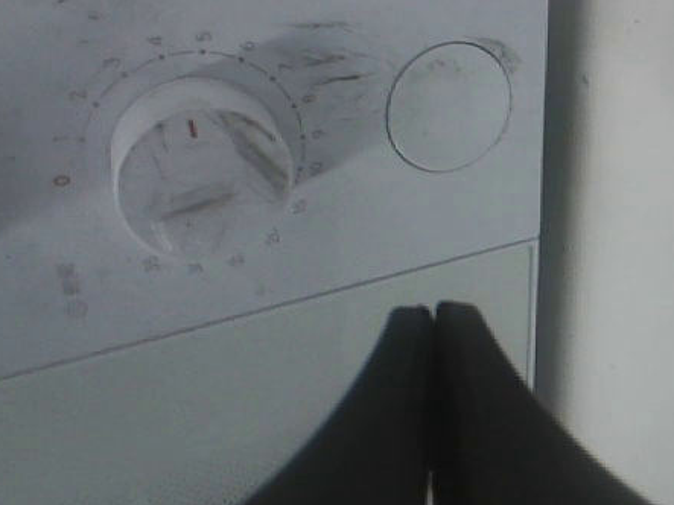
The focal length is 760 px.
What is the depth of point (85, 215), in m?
0.169
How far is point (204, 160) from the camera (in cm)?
15.8
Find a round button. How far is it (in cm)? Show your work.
Pixel: (451, 95)
Edges: (448, 44), (448, 171)
Apparent size = 171 - 44 = 127 px
Actual size ≈ 3.4 cm
Depth = focal length · actual size / apparent size = 760 · 3.4 / 127 = 20.3 cm
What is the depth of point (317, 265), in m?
0.199
